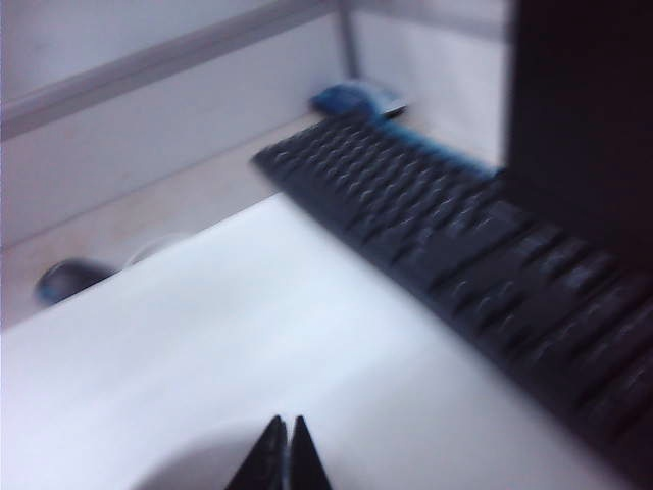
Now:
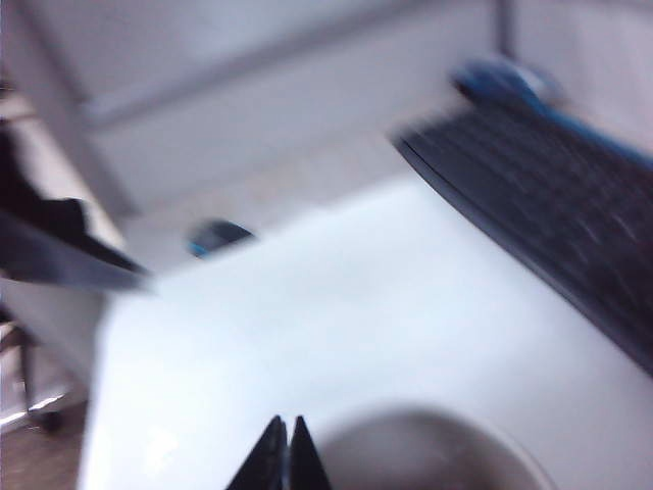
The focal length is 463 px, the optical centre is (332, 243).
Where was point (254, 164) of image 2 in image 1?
[112, 196]
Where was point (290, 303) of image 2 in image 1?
[143, 334]
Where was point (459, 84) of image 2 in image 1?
[318, 106]
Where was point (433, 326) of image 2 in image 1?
[289, 334]
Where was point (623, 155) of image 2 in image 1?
[450, 158]
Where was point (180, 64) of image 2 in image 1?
[13, 94]
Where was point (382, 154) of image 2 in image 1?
[247, 176]
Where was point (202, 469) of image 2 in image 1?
out of view
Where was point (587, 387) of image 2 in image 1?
[427, 369]
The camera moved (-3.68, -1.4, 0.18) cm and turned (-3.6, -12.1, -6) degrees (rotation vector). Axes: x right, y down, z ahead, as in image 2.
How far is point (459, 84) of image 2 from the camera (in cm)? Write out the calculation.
Same point in image 1: (318, 106)
Lens distortion: small
With the camera's turn undone = (318, 106) rotated by (3.6, 12.1, 6) degrees = (434, 75)
Parallax in x = 434 - 459 = -25 px
Pixels from centre = 434 - 332 = 102 px
Depth = (focal length × move right - pixels from centre × move ahead) / parallax = (463 × (-3.68) - 102 × 0.18) / (-25) = (-1703.84 - 18.36) / (-25) = -1722.2 / (-25) = 68.9 cm
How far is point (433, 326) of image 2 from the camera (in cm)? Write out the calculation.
Same point in image 1: (289, 334)
Lens distortion: small
With the camera's turn undone = (289, 334) rotated by (3.6, 12.1, 6) degrees = (379, 304)
Parallax in x = 379 - 433 = -54 px
Pixels from centre = 379 - 332 = 47 px
Depth = (focal length × move right - pixels from centre × move ahead) / parallax = (463 × (-3.68) - 47 × 0.18) / (-54) = (-1703.84 - 8.46) / (-54) = -1712.3 / (-54) = 31.7 cm
